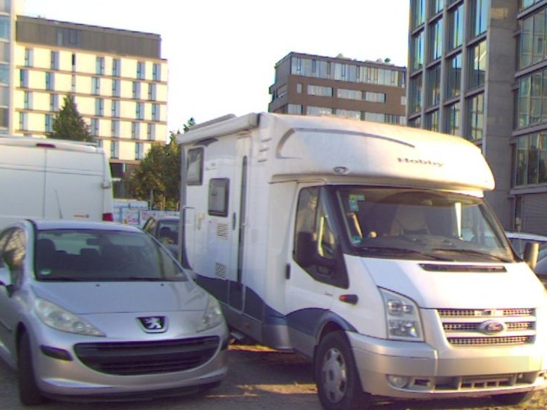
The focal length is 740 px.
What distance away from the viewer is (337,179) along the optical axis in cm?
671

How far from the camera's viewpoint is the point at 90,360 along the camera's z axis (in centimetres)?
600

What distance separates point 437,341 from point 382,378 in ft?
1.62

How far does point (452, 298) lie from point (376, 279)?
61cm

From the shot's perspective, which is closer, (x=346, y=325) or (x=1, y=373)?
(x=346, y=325)

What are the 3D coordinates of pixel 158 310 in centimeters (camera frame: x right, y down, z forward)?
(-94, 86, 634)

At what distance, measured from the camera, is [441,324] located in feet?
17.8

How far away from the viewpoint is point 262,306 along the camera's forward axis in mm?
7335

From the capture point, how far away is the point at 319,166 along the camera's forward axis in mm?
6567

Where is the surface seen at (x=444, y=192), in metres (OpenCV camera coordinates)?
(1.64, -0.12, 6.97)

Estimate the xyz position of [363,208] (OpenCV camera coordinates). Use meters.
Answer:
(1.12, 0.04, 9.01)

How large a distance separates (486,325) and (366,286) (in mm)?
998

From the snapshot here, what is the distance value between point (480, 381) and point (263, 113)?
3.36m

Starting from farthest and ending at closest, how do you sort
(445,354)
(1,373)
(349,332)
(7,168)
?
1. (7,168)
2. (1,373)
3. (349,332)
4. (445,354)

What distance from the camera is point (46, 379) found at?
5.86 meters

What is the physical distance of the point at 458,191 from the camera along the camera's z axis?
23.0ft

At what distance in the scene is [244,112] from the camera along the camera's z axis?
7.70 m

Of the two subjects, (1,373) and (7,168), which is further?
(7,168)

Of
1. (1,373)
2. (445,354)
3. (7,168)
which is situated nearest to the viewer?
(445,354)

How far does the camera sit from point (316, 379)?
623 centimetres

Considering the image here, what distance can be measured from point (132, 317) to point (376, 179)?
241cm

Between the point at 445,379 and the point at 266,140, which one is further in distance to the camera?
the point at 266,140

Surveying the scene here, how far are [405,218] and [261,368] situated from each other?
2141 mm
